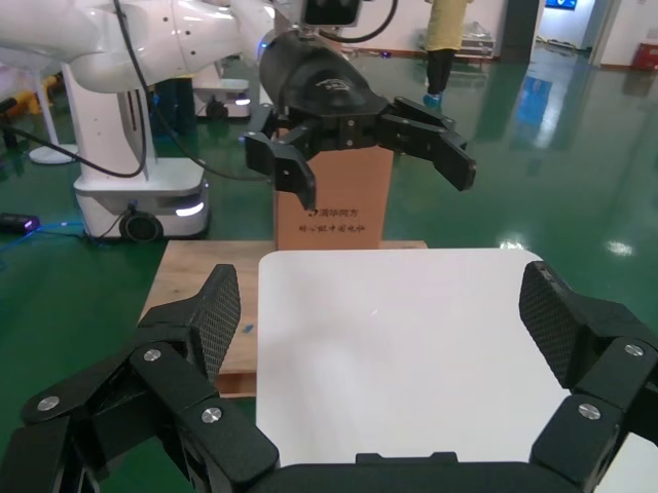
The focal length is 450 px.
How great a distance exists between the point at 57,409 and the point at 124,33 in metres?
0.565

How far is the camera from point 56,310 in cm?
196.2

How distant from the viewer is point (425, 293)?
78.2cm

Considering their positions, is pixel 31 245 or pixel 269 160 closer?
pixel 269 160

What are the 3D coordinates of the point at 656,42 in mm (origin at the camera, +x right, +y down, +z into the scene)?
(4344, -2711, 5667)

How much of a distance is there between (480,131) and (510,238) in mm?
1767

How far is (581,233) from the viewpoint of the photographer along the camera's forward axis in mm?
2383

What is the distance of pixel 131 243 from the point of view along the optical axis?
2.422m

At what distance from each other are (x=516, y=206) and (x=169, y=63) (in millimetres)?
2469

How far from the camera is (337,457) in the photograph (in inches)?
20.62

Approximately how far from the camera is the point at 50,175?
3141 millimetres

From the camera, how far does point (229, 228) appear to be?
106.37 inches

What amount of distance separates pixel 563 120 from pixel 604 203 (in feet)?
5.670

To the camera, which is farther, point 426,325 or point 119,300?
point 119,300

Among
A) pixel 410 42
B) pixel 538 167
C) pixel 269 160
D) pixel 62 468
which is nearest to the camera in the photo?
pixel 62 468

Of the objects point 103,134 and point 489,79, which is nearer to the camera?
point 103,134

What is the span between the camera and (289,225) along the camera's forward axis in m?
1.775

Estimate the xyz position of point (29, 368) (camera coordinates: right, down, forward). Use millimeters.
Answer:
(-1090, 445, 1685)

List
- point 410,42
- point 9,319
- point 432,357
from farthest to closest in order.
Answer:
point 410,42
point 9,319
point 432,357

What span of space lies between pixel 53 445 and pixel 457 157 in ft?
0.887

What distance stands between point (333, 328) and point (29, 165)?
3.398 meters

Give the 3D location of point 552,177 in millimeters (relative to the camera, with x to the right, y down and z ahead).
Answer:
(1548, -480, 3007)

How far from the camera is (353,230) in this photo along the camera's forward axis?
1.796 meters
